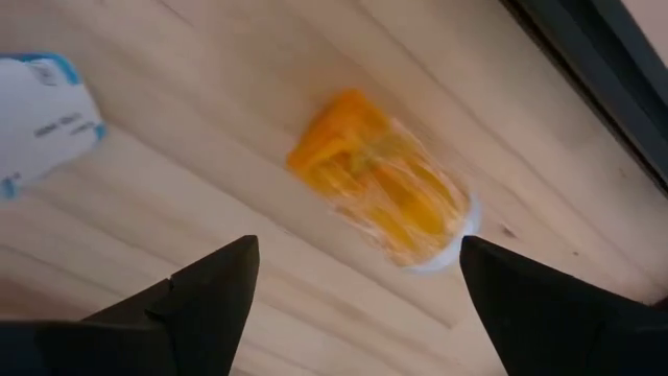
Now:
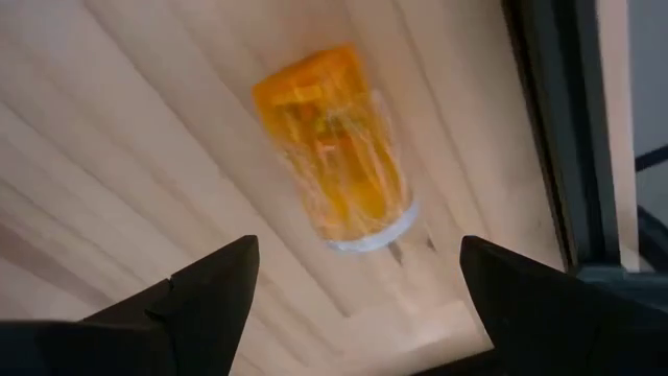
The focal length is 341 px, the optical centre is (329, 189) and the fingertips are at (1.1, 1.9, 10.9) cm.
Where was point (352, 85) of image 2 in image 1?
[372, 123]
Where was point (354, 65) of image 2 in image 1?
[366, 106]
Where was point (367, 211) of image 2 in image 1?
[427, 229]
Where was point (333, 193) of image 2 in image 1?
[389, 224]
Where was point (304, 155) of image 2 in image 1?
[349, 200]
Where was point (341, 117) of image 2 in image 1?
[369, 154]
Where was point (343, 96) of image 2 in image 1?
[366, 136]
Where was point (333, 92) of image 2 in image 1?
[356, 135]
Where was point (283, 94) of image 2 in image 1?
[313, 155]
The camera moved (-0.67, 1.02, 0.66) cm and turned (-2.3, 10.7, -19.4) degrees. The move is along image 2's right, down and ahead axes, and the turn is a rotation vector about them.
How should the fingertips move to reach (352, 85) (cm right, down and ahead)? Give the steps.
Same point in image 1: (372, 123)
Lens distortion: small
Without the rotation = (372, 123) rotated by (2.3, -10.7, 19.4) degrees = (331, 117)
Disparity in y = 117 − 85 = 32 px
Pixels from centre = 117 − 189 = -72 px
Depth = (focal length × move down − pixels from centre × move ahead) / disparity = (341 × 1.02 − (-72) × 0.66) / 32 = (347.82 − (-47.52)) / 32 = 395.34 / 32 = 12.4 cm
Right of the camera = (x − centre x) × depth / focal length = (352 − 329) × 12.4 / 341 = 0.8 cm
Down from the camera = (y − centre y) × depth / focal length = (85 − 189) × 12.4 / 341 = -3.8 cm
From the fingertips = (right, down, depth) − fingertips = (0.8, -3.8, 12.4) − (1.1, 1.9, 10.9) = (-0.3, -5.7, 1.5) cm
Would closing now pinch that exact spot? no
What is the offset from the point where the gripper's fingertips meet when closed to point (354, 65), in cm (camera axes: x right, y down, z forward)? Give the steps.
Same point in image 1: (366, 106)
Lens distortion: small
Without the rotation = (366, 106) rotated by (2.3, -10.7, 19.4) degrees = (331, 99)
Disparity in y = 99 − 65 = 34 px
Pixels from centre = 99 − 189 = -90 px
Depth = (focal length × move down − pixels from centre × move ahead) / disparity = (341 × 1.02 − (-90) × 0.66) / 34 = (347.82 − (-59.4)) / 34 = 407.22 / 34 = 12.0 cm
Right of the camera = (x − centre x) × depth / focal length = (354 − 329) × 12.0 / 341 = 0.9 cm
Down from the camera = (y − centre y) × depth / focal length = (65 − 189) × 12.0 / 341 = -4.4 cm
From the fingertips = (right, down, depth) − fingertips = (0.9, -4.4, 12.0) − (1.1, 1.9, 10.9) = (-0.2, -6.3, 1.1) cm
Would closing now pinch that exact spot? no
